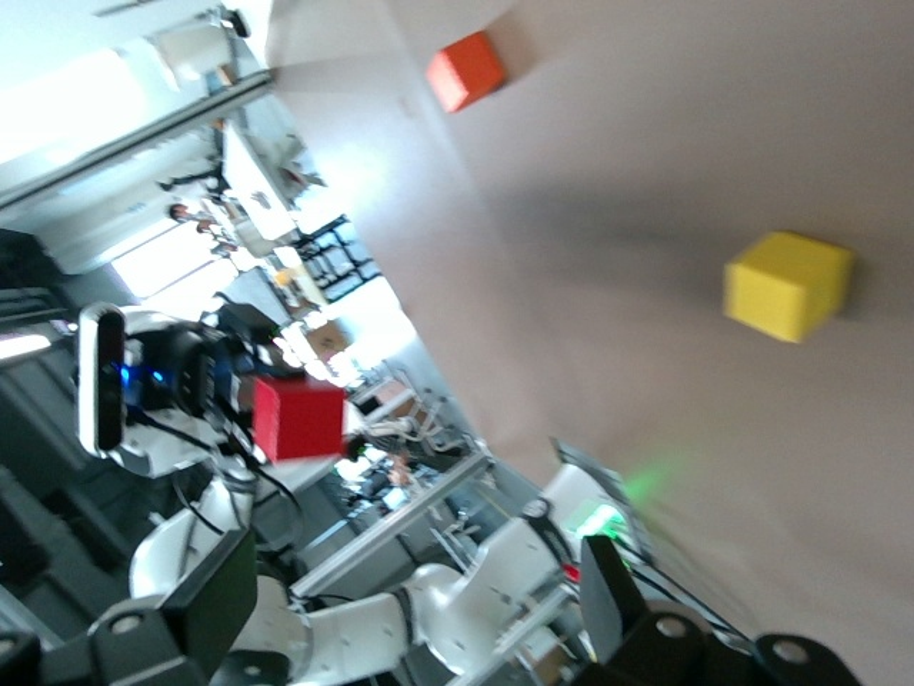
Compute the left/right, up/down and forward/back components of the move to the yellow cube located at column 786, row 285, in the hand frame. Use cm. Right 22 cm / up 8 cm / forward 19 cm
